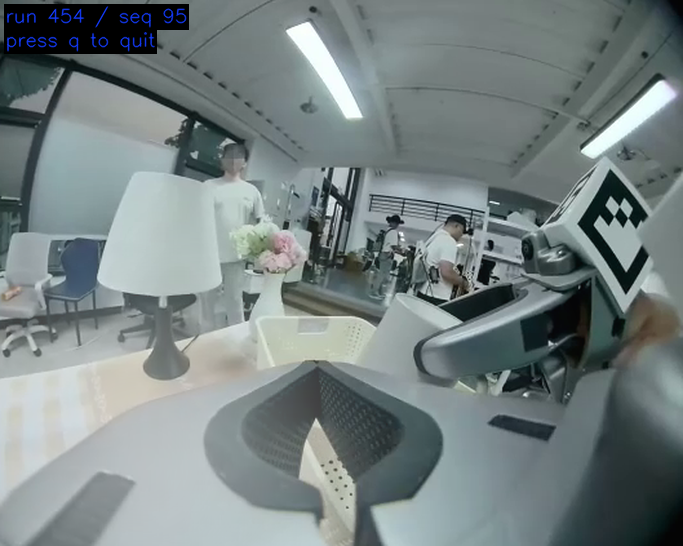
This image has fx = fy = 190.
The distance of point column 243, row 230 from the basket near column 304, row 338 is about 29.2 centimetres.
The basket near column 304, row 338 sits 39.3 centimetres from the camera.
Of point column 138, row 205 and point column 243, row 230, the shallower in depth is point column 138, row 205.
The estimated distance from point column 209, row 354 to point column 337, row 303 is 281.2 centimetres.
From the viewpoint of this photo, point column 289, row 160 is 324.6 centimetres away.
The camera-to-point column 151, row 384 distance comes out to 22.7 centimetres.
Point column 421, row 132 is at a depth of 227.3 centimetres.
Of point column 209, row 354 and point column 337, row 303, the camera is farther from point column 337, row 303.
